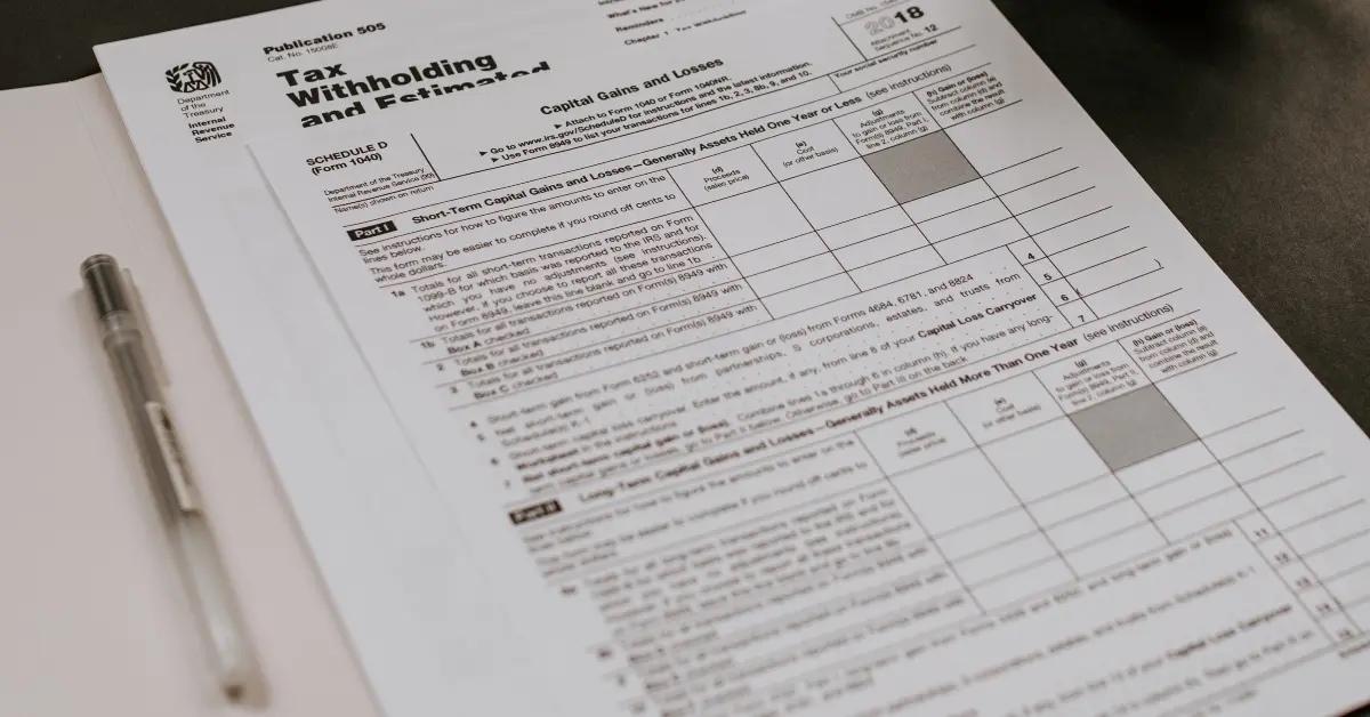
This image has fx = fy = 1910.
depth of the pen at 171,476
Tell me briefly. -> About 514 mm from the camera.
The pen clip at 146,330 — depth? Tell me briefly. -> It's about 550 mm away.
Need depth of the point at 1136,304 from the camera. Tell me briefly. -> That's 581 mm.
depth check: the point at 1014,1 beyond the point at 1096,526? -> Yep.
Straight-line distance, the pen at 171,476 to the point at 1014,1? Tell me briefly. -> About 342 mm apart.
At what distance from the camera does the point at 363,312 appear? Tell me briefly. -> The point at 363,312 sits about 554 mm away.
